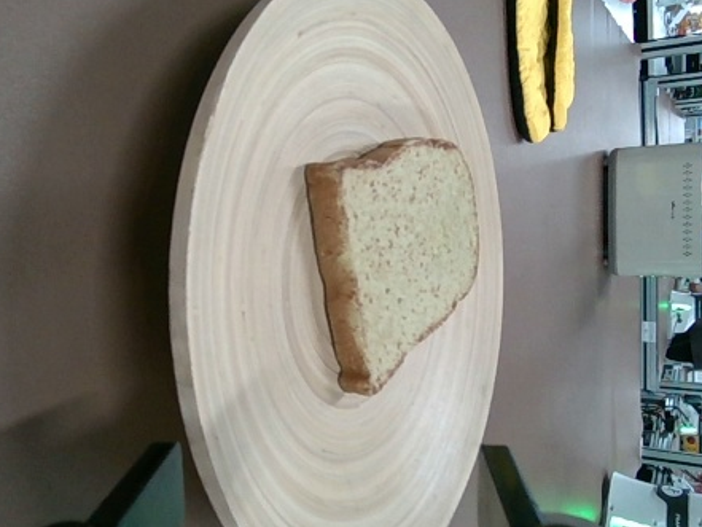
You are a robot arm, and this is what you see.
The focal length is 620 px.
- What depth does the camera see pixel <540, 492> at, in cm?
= 74
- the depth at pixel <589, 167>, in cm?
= 105
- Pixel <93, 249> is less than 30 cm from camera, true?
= Yes
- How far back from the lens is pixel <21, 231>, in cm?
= 19
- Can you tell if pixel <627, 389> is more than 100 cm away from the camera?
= Yes
